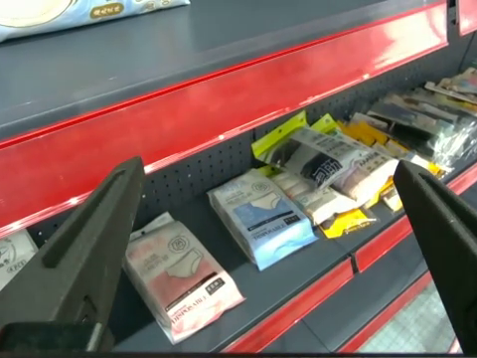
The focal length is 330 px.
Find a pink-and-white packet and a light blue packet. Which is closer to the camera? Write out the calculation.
Pink-and-white packet: at (183, 278), depth ≈ 50.4 cm
Light blue packet: at (262, 214), depth ≈ 57.9 cm
Comparison: 50.4 < 57.9
Closer to the camera: pink-and-white packet
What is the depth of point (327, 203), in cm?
60.2
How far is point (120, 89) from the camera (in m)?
0.169
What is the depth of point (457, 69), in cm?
102.0
